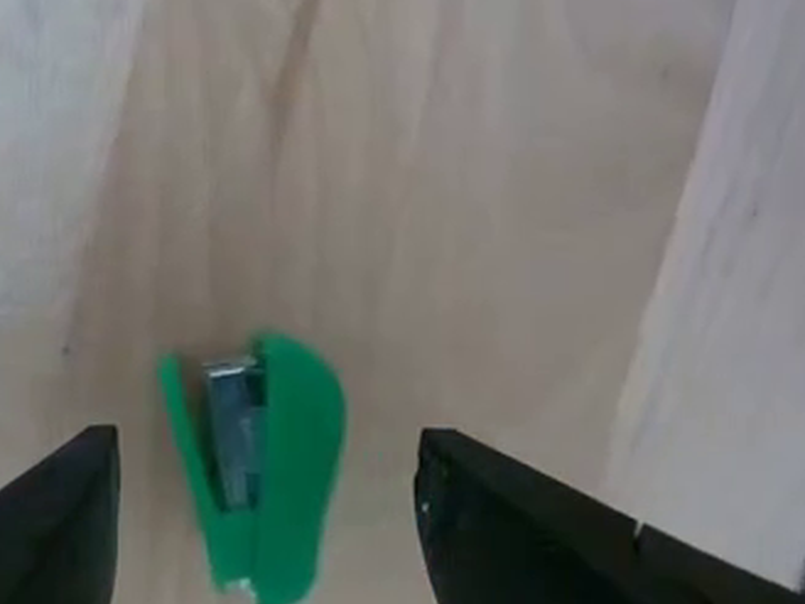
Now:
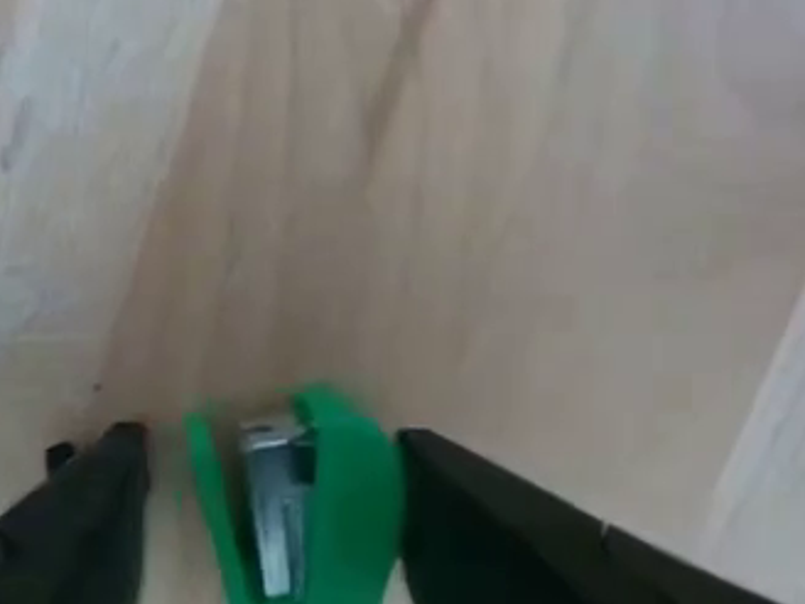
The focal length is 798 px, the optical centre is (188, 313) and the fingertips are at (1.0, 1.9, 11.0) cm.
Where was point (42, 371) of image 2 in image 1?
[18, 341]
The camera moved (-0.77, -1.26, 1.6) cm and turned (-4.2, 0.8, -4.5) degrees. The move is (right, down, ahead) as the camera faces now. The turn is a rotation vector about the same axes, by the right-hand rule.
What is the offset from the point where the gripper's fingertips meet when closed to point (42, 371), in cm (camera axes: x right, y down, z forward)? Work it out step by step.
Same point in image 1: (18, 341)
Lens distortion: small
With the camera's turn undone = (18, 341) rotated by (4.2, -0.8, 4.5) degrees = (7, 269)
Shift in y = 269 - 371 = -102 px
Pixels from centre = 269 - 313 = -44 px
Depth = (focal length * move down - pixels from centre * move ahead) / shift = (798 * (-1.26) - (-44) * 1.6) / (-102) = (-1005.48 - (-70.4)) / (-102) = -935.08 / (-102) = 9.2 cm
Right of the camera = (x - centre x) * depth / focal length = (42 - 188) * 9.2 / 798 = -1.7 cm
Down from the camera = (y - centre y) * depth / focal length = (371 - 313) * 9.2 / 798 = 0.7 cm
Offset = (right, down, depth) - fingertips = (-1.7, 0.7, 9.2) - (1.0, 1.9, 11.0) = (-2.7, -1.2, -1.8) cm
Between the fingers? maybe
